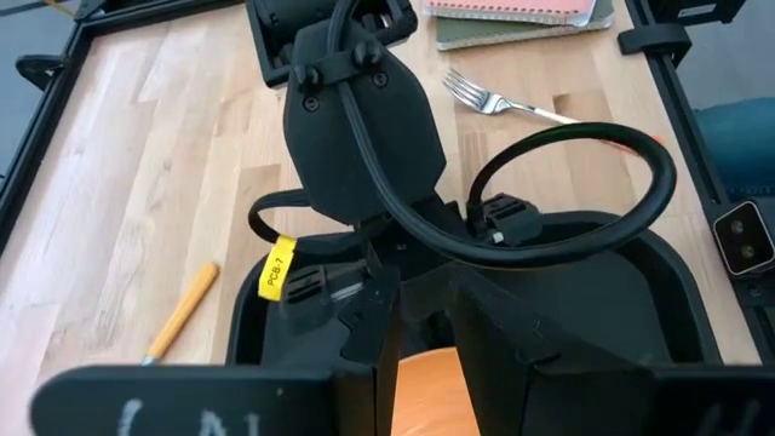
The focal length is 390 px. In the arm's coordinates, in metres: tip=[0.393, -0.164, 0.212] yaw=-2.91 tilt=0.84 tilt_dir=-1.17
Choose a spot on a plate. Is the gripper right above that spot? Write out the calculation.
Plate: at (426, 390)
Going straight down, the gripper lands at: (456, 375)
Gap right in the picture ≈ -0.022 m
Gap up in the picture ≈ -0.011 m
Picture right, in the arm's axes = (cos(yaw), sin(yaw)) = (cos(-2.91), sin(-2.91)) = (-0.973, -0.230)
Picture up, in the arm's axes = (-sin(yaw), cos(yaw)) = (0.230, -0.973)
Move = gap right · picture right + gap up · picture up = -0.022 · (-0.973, -0.230) + (-0.011) · (0.230, -0.973) = (0.019, 0.016) m
Target = tip + move = (0.393, -0.164) + (0.019, 0.016) = (0.412, -0.148) m
Distance to move = √(0.019² + 0.016²) = 0.025 m
Lined up (within 0.02 m)? 0.025 ≥ 0.02, so no
